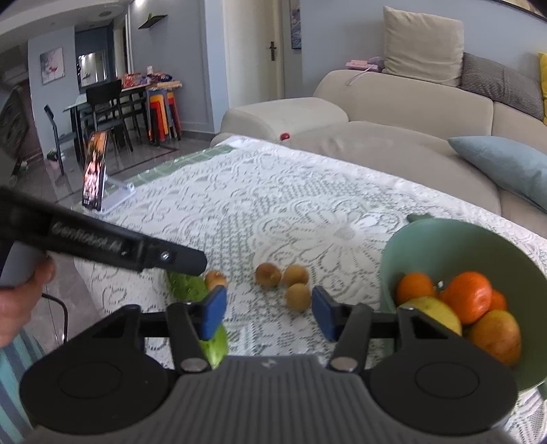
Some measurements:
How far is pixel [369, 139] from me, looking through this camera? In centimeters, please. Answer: Pixel [369, 139] sits about 75.2 centimeters away.
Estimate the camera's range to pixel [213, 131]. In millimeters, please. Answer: 2372 millimeters from the camera.
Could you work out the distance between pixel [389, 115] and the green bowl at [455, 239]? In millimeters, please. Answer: It comes to 1098 millimeters.
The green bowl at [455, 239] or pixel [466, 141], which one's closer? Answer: The green bowl at [455, 239] is closer to the camera.
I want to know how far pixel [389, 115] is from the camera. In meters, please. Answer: Maybe 1.073 meters.
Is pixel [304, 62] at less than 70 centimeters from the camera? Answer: nope
